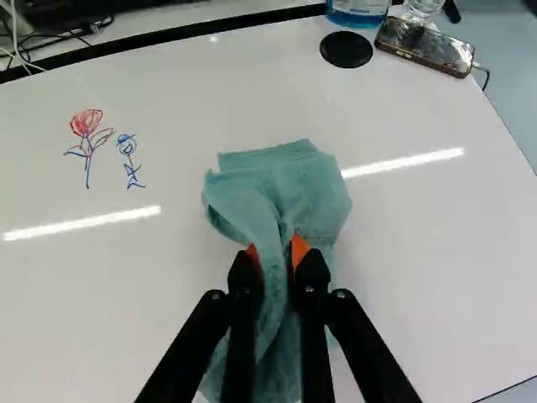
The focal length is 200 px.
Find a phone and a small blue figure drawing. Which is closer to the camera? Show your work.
Phone: at (425, 45), depth ≈ 32.8 cm
Small blue figure drawing: at (127, 150), depth ≈ 28.9 cm
Compare the depths: 28.9 < 32.8
Answer: small blue figure drawing
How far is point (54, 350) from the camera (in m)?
0.213
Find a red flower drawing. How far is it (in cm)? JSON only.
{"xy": [86, 123], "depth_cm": 30.3}
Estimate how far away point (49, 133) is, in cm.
29.9
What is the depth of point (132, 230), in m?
0.254
